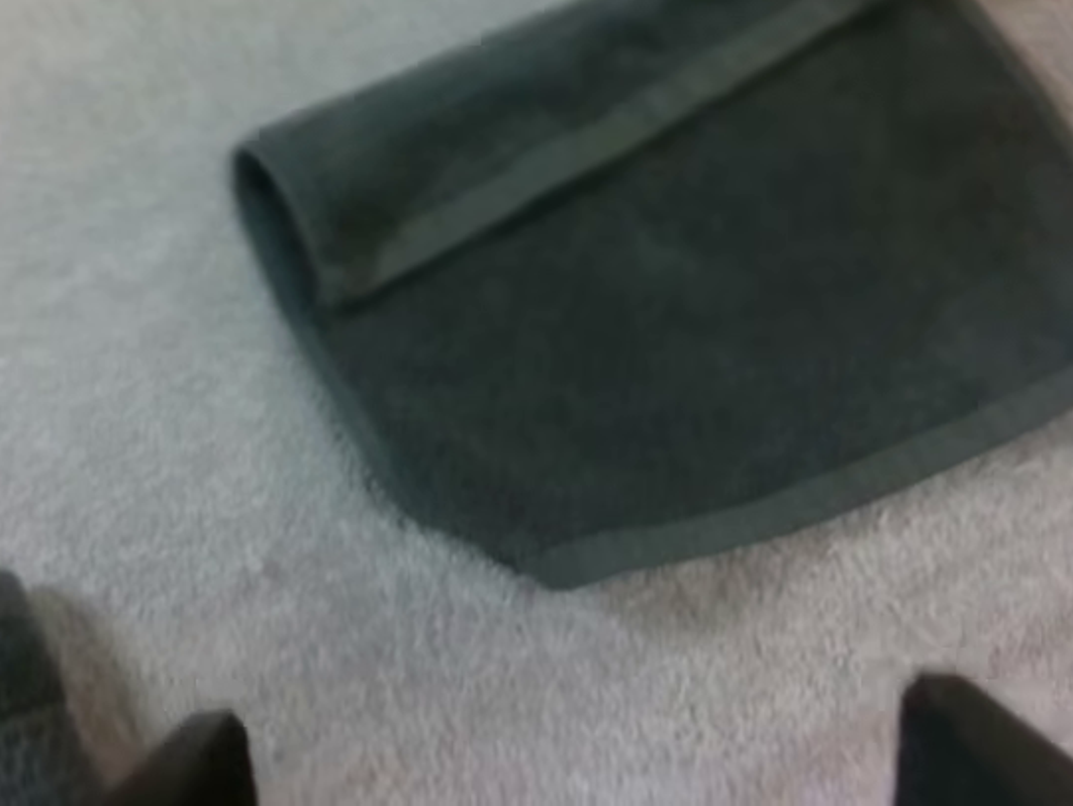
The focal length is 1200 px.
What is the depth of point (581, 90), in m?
0.38
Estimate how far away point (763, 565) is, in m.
0.34
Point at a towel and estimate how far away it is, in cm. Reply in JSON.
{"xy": [697, 294], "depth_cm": 37.2}
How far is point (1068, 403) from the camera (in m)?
0.37
